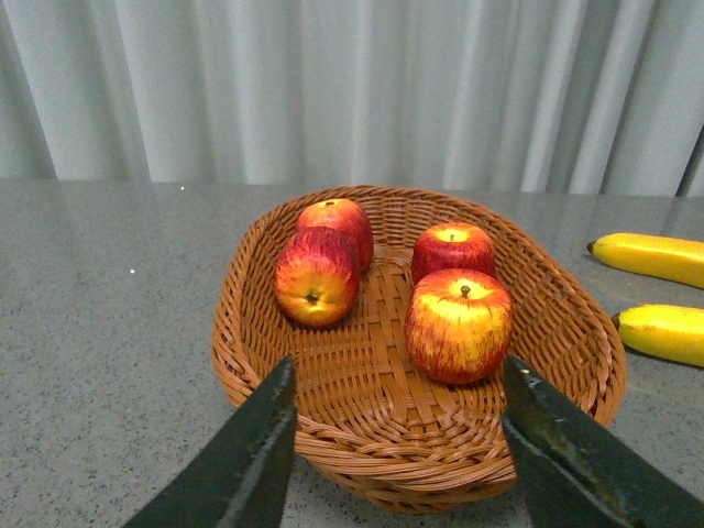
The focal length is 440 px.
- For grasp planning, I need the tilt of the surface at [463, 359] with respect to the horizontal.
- Approximately 86 degrees.
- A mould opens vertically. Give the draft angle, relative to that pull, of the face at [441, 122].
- Approximately 2 degrees.
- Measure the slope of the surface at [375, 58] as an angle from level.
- Approximately 88 degrees.
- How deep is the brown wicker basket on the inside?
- Approximately 5.7 centimetres.
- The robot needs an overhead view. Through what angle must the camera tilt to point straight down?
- Approximately 62 degrees.
